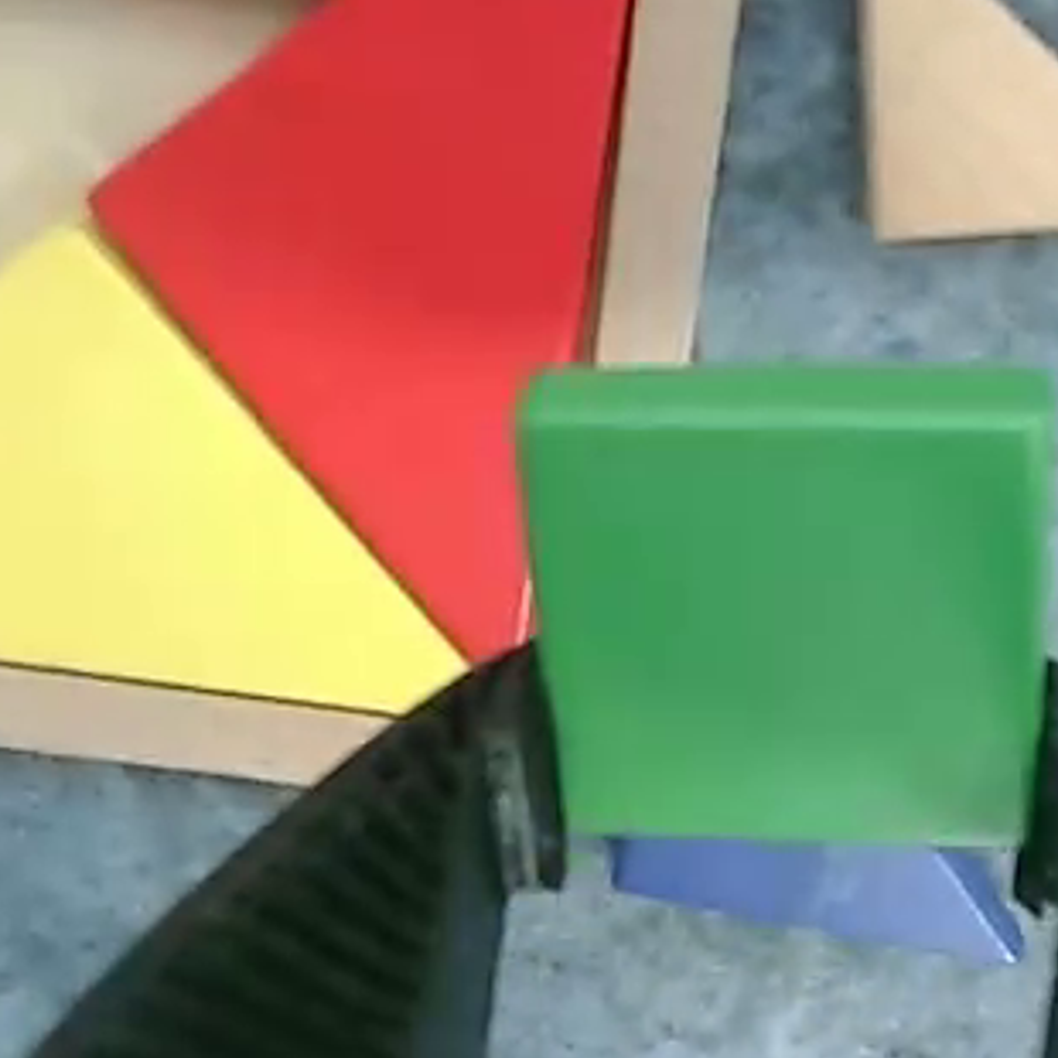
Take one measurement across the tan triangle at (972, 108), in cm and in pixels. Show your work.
Physical span ≈ 2.3 cm
Edge pixels: (869, 216), (1039, 40)
Span in pixels = √((1039 - 869)² + (216 - 40)²) = 245 px
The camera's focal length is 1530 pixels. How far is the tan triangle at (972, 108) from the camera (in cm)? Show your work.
Depth = focal length · physical span / span in pixels = 1530 · 2.3 / 245 = 14.4 cm
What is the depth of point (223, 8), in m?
0.15
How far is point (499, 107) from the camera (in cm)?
14.5
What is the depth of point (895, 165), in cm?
14.7
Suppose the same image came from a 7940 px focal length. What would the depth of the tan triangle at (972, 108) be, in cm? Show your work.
Depth = focal length · physical span / span in pixels = 7940 · 2.3 / 245 = 74.5 cm
